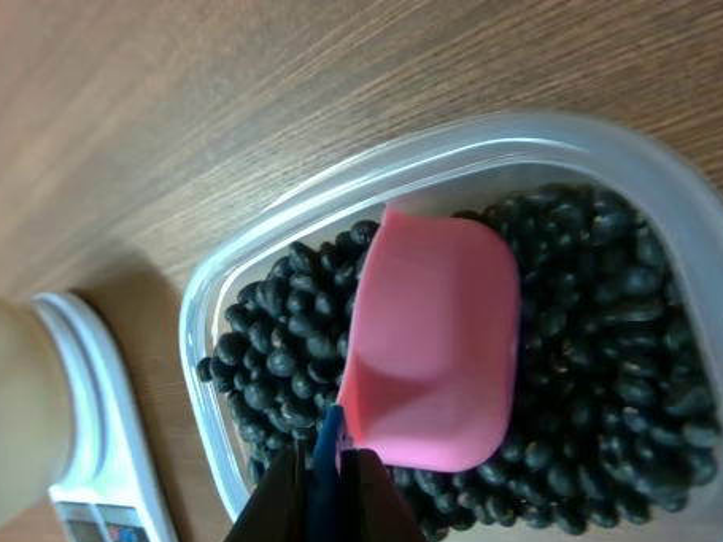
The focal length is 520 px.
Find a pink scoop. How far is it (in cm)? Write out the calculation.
Position in the image: (425, 394)
Opposite edges: (416, 466), (450, 219)
Size in pixels = √((450 - 416)² + (466 - 219)²) = 249 px
Real size ≈ 6.3 cm
Depth = focal length × real size / size in pixels = 520 × 6.3 / 249 = 13.2 cm
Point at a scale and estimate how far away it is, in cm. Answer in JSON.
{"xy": [107, 498], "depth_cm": 36.2}
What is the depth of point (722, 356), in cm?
8.7
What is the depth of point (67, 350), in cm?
33.0
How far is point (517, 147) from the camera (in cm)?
10.3
